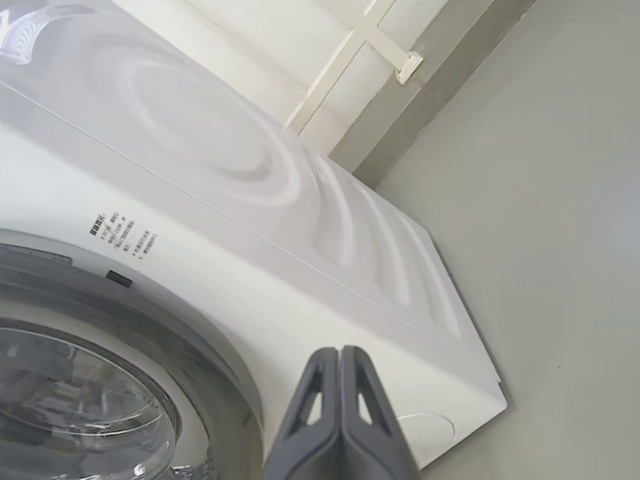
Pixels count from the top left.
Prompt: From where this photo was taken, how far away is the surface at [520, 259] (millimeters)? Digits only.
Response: 673

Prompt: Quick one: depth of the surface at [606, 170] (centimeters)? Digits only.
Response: 62.2

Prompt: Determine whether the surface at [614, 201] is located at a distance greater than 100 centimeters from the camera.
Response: No

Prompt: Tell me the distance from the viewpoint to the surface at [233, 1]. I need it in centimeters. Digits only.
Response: 108.3

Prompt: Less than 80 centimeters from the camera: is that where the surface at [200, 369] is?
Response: Yes

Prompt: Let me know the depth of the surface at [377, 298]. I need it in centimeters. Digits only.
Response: 50.0

